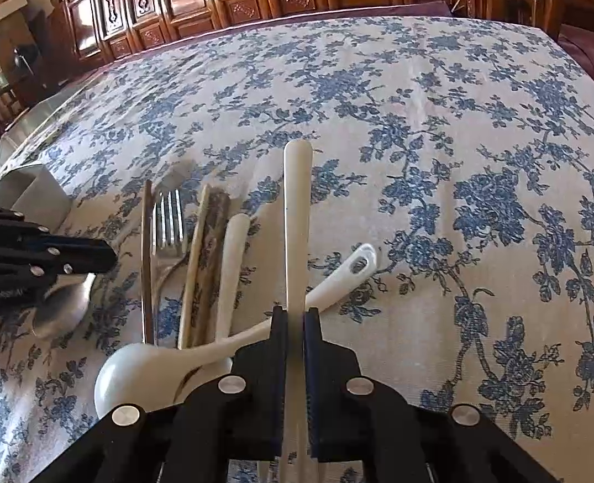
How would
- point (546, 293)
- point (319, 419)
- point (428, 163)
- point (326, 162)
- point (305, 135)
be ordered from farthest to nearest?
point (305, 135) → point (326, 162) → point (428, 163) → point (546, 293) → point (319, 419)

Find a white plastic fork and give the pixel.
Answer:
(297, 205)

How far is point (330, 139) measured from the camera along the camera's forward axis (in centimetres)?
26.3

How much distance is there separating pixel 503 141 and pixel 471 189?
6.9cm

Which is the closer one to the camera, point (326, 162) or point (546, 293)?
point (546, 293)

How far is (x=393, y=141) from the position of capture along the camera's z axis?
245 mm

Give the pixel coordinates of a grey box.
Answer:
[32,194]

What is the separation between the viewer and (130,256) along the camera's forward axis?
226 mm

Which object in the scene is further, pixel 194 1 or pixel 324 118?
pixel 194 1

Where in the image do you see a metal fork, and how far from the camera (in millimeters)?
[167,216], 243 millimeters

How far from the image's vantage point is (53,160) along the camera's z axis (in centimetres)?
40.1

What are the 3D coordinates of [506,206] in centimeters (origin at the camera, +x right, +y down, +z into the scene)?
(13.1, -2.1, 18.3)

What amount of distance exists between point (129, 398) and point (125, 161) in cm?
27.6

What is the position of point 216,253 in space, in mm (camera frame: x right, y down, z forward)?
(-50, 8, 209)

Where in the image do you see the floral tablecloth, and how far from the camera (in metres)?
(463, 139), 0.231 metres

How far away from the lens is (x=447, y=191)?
0.201 metres

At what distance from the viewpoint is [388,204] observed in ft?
0.676

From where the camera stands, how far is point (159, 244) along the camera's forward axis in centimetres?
22.6

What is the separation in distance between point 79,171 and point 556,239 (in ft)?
1.514

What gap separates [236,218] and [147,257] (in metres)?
0.068

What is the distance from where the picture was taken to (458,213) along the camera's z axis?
0.618 feet
